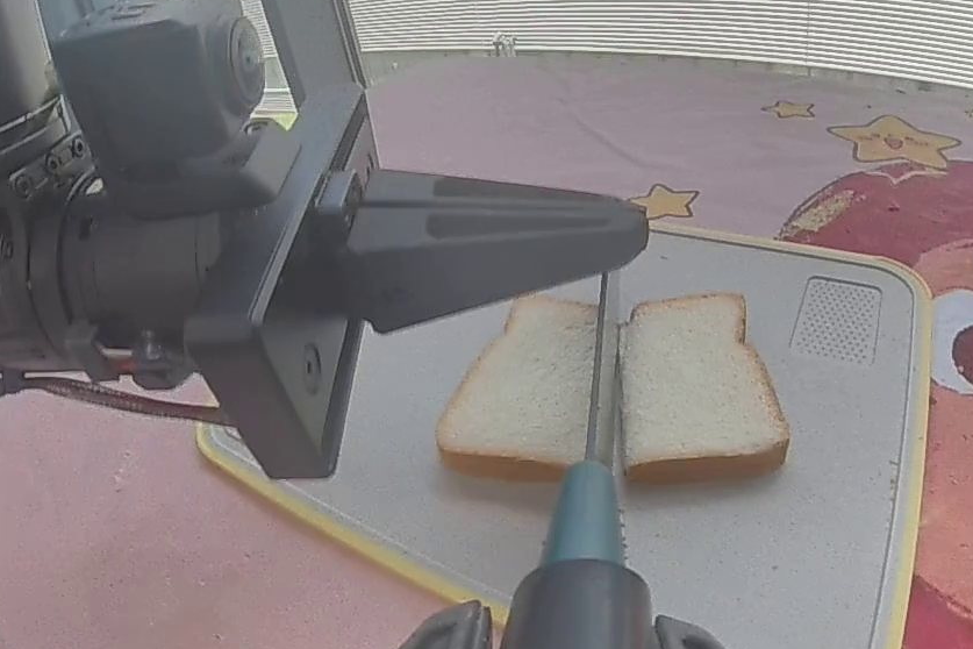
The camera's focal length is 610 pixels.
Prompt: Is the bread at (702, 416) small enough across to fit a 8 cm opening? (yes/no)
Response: yes

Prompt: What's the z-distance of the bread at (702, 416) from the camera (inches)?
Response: 7.1 in

